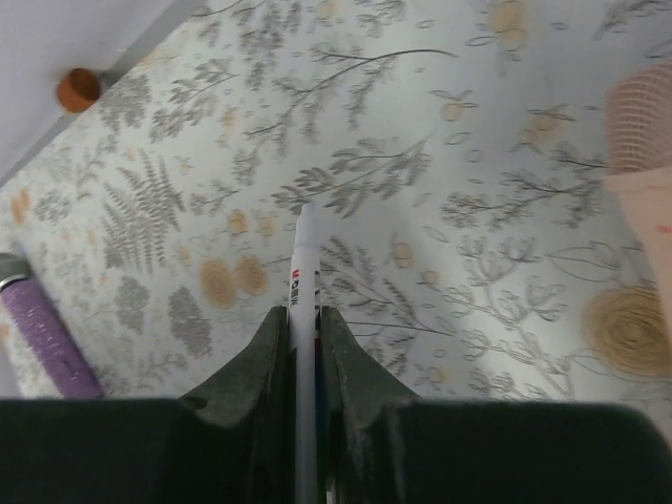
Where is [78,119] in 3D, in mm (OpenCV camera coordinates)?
(-242, -125, 411)

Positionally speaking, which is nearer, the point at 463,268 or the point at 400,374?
the point at 463,268

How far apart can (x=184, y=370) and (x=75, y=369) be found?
203mm

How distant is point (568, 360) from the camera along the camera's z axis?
8.12 inches

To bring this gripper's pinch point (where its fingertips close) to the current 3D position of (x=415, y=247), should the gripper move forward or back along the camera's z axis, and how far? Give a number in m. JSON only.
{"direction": "forward", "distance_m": 0.089}

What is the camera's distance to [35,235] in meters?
0.532

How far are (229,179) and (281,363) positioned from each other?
23.7 cm

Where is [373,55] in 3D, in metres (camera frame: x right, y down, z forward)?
(0.018, -0.098, 0.228)

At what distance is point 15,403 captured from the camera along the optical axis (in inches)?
1.18

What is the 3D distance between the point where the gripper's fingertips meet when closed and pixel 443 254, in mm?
105

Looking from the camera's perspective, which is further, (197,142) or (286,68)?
(197,142)

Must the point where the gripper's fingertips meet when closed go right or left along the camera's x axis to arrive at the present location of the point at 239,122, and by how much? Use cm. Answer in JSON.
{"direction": "left", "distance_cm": 5.2}

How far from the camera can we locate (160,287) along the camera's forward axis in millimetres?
390

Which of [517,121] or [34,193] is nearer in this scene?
[517,121]

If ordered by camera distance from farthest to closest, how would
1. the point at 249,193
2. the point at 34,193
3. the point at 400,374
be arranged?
the point at 34,193 → the point at 249,193 → the point at 400,374

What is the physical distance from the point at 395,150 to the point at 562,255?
0.092 metres

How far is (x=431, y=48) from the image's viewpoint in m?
0.211

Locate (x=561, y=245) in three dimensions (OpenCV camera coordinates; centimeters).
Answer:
(9.5, -0.3, 19.8)

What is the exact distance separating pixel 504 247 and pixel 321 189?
10.6cm

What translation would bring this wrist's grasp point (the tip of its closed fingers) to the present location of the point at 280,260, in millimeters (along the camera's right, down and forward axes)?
(-26, -14, 148)

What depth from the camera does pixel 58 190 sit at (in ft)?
1.532

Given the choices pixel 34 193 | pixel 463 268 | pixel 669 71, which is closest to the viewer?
pixel 669 71

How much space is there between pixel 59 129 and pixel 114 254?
143mm

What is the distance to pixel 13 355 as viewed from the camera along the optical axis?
0.698 metres

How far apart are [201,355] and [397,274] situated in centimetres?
20.8

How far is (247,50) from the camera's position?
0.275 metres

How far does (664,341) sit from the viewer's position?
18.4cm
